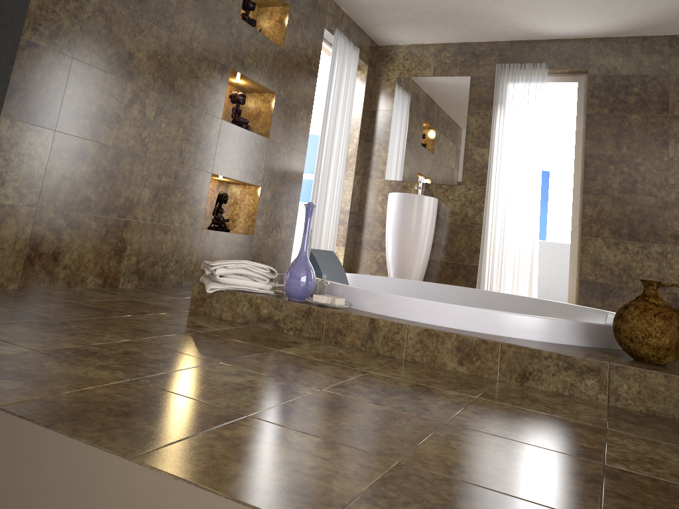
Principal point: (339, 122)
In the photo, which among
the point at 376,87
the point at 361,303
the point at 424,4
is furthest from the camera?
the point at 376,87

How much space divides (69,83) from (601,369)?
8.16 feet

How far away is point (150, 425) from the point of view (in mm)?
1061

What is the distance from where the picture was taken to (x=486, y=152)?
5.36 meters

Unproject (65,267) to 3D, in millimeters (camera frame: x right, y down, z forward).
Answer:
(-1302, 687, 2721)

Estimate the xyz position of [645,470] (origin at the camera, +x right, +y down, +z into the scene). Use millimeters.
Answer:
(635, 721, 1189)

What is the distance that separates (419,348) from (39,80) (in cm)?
199

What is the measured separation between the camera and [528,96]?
532 centimetres

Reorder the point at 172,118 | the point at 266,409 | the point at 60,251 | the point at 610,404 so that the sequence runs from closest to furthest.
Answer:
the point at 266,409
the point at 610,404
the point at 60,251
the point at 172,118

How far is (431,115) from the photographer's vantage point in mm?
5669

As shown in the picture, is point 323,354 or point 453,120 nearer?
point 323,354

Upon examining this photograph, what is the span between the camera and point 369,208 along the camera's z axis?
5714 mm

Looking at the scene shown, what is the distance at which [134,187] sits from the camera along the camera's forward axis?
3096mm

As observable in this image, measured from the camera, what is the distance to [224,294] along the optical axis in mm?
2458

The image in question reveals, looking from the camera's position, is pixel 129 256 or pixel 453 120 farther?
pixel 453 120

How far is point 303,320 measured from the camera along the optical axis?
2.28 meters

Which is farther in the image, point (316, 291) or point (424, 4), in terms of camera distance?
point (424, 4)

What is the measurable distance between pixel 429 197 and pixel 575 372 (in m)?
3.29

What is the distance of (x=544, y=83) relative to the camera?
5254mm

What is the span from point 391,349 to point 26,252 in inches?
65.3

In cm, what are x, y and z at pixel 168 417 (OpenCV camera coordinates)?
(-34, 58, 112)

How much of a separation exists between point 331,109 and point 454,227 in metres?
1.59

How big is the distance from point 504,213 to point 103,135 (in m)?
3.57
